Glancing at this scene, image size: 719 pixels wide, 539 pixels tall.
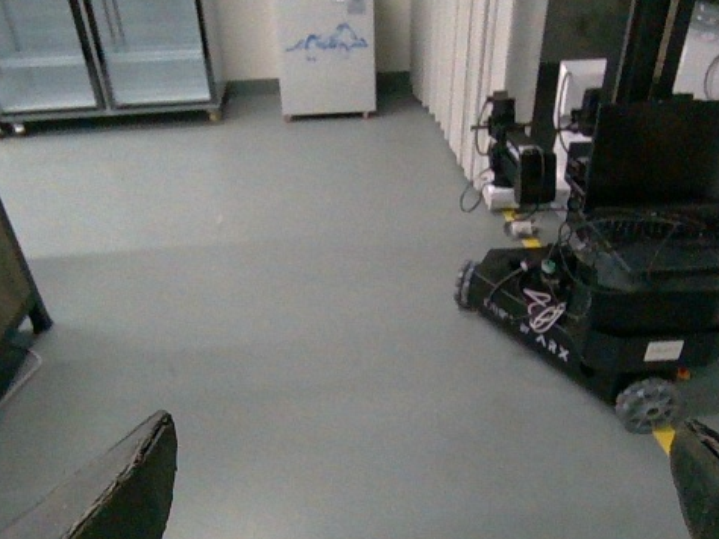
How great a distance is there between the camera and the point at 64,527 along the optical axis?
0.233 feet

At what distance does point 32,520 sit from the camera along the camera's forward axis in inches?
2.87

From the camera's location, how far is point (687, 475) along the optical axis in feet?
0.30

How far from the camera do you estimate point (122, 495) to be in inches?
3.15

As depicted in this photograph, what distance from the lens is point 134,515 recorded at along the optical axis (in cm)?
8.4

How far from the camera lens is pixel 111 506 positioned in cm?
7.8

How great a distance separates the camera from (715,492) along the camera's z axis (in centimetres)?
8.6

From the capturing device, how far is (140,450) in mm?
86
